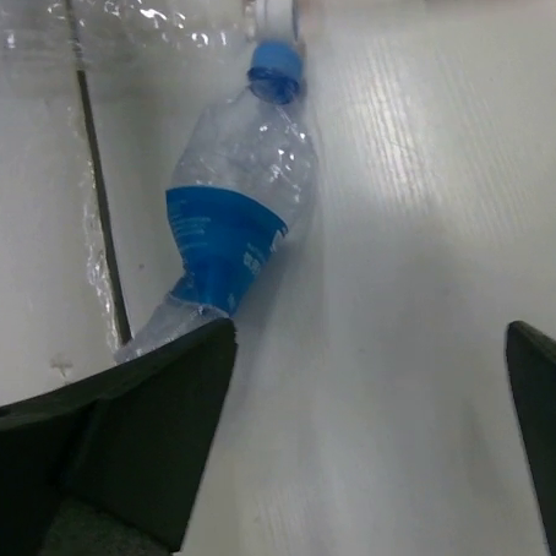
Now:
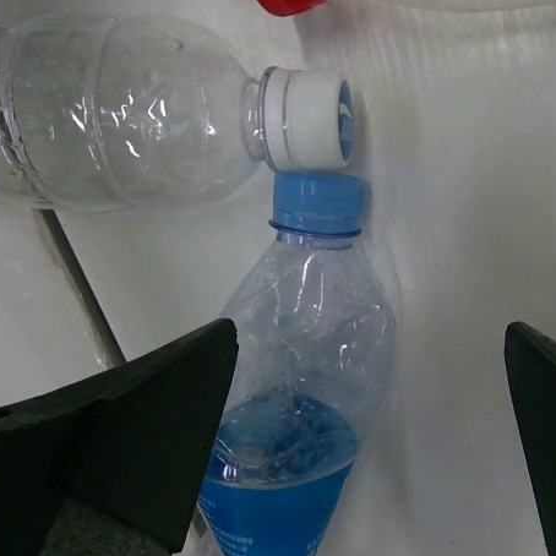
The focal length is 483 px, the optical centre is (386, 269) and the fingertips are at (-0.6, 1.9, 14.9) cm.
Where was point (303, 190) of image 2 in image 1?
[271, 49]
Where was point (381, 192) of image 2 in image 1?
[311, 83]
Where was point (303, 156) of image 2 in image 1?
[274, 25]
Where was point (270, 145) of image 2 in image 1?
[257, 14]
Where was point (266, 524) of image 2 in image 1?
[221, 210]
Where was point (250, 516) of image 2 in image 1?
[212, 201]
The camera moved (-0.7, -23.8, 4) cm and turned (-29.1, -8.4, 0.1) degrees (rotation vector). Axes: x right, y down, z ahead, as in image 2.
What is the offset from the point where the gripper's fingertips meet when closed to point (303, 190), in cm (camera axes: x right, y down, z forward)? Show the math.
In image 1: (271, 49)
Lens distortion: small
Corrected for the turn = (271, 49) rotated by (29.1, 8.4, -0.1) degrees = (305, -367)
Shift in y = -367 − 190 = -557 px
Pixels from centre = -367 − 269 = -636 px
Depth = (focal length × move down − pixels from centre × move ahead) / shift = (483 × (-23.8) − (-636) × 4) / (-557) = (-11495.4 − (-2544)) / (-557) = -8951.4 / (-557) = 16.1 cm
Right of the camera = (x − centre x) × depth / focal length = (303 − 386) × 16.1 / 483 = -2.8 cm
Down from the camera = (y − centre y) × depth / focal length = (190 − 269) × 16.1 / 483 = -2.6 cm
From the fingertips = (right, down, depth) − fingertips = (-2.8, -2.6, 16.1) − (-0.6, 1.9, 14.9) = (-2.2, -4.5, 1.2) cm
If I closed now, would that point be between the fingertips? no
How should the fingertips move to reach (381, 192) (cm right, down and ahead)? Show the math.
In image 1: (311, 83)
Lens distortion: small
Corrected for the turn = (311, 83) rotated by (29.1, 8.4, -0.1) degrees = (366, -302)
Shift in y = -302 − 192 = -494 px
Pixels from centre = -302 − 269 = -571 px
Depth = (focal length × move down − pixels from centre × move ahead) / shift = (483 × (-23.8) − (-571) × 4) / (-494) = (-11495.4 − (-2284)) / (-494) = -9211.4 / (-494) = 18.6 cm
Right of the camera = (x − centre x) × depth / focal length = (381 − 386) × 18.6 / 483 = -0.2 cm
Down from the camera = (y − centre y) × depth / focal length = (192 − 269) × 18.6 / 483 = -3.0 cm
From the fingertips = (right, down, depth) − fingertips = (-0.2, -3.0, 18.6) − (-0.6, 1.9, 14.9) = (0.4, -4.9, 3.7) cm
If I closed now, would that point be between the fingertips? no
